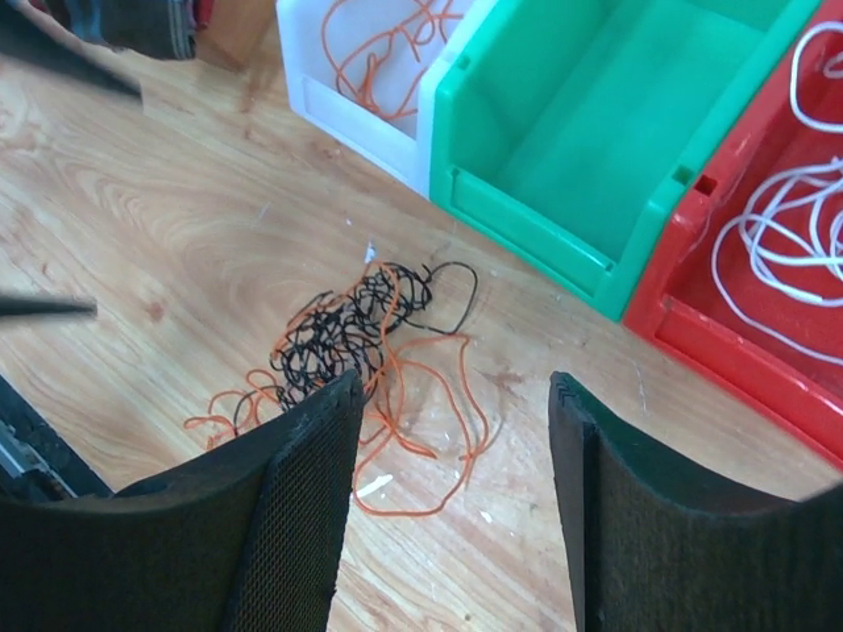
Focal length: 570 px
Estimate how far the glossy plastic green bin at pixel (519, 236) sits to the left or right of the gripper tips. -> Right: 2.5 cm
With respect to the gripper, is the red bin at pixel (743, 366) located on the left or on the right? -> Right
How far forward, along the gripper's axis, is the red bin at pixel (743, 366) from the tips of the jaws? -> 5.0 cm
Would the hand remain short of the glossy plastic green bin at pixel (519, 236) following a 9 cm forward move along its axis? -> Yes
